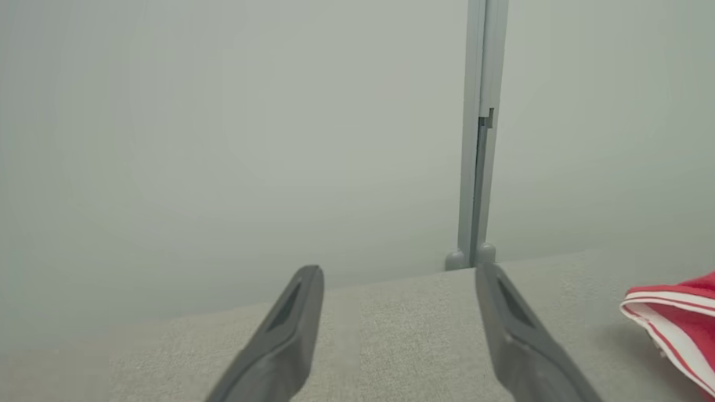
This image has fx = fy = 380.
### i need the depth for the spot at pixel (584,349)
roughly 26.1cm

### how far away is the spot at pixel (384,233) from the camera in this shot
roughly 67.5cm

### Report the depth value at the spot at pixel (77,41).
roughly 52.7cm

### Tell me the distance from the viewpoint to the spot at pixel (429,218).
roughly 68.1cm

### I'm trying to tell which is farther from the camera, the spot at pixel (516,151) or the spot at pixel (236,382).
the spot at pixel (516,151)

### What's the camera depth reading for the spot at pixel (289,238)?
roughly 64.9cm

